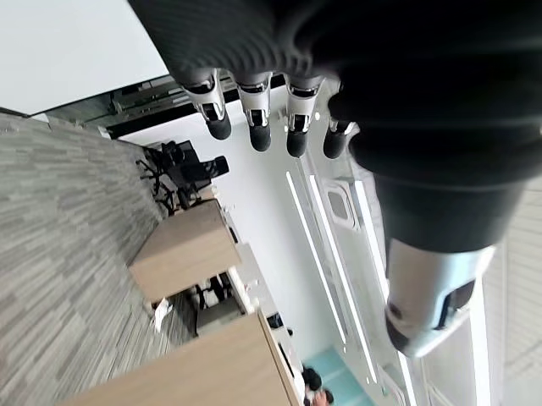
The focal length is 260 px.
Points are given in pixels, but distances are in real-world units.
Q: The spot at (81, 381) and the spot at (76, 329): distance?
A: 0.23 metres
Q: How much further away from here is the spot at (198, 249) than the spot at (34, 211)?
A: 0.81 metres
Q: When you look at this photo, can you tell me which of the two, the spot at (246, 344) or the spot at (80, 298), is positioned farther away from the camera that took it?
A: the spot at (80, 298)
Q: How far is the spot at (173, 245) away from the spot at (34, 211)?
A: 0.96 metres
Q: Check: the spot at (76, 329) nearer than 0.8 metres to camera? Yes or no?
A: no
Q: The spot at (173, 245) and the spot at (81, 381): which one is nearer to the camera?
A: the spot at (81, 381)
